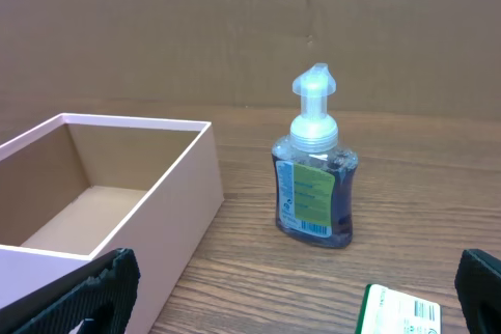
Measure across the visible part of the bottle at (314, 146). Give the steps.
Real size: about 17.2 cm
Opposite edges: (314, 65), (314, 244)
Size in the image = 244 - 65 = 179 px
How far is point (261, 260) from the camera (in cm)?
32.4
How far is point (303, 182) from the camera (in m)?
0.30
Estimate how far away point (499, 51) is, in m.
0.52
